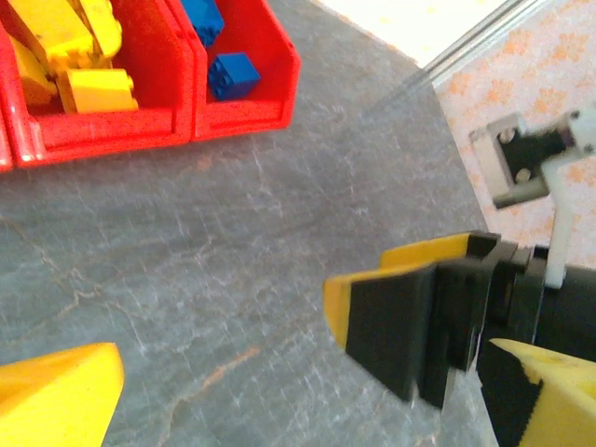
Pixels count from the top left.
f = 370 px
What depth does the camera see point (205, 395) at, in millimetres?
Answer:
Point (205, 395) sits about 255 mm away.
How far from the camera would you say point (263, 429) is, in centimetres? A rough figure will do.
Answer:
About 27 cm from the camera.
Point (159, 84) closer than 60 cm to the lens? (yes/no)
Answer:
Yes
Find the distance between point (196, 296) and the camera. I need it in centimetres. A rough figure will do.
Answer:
That's 28 cm.
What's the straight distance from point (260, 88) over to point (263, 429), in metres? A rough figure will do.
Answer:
They're about 0.32 m apart.
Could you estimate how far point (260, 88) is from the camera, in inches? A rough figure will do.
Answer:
About 15 in.
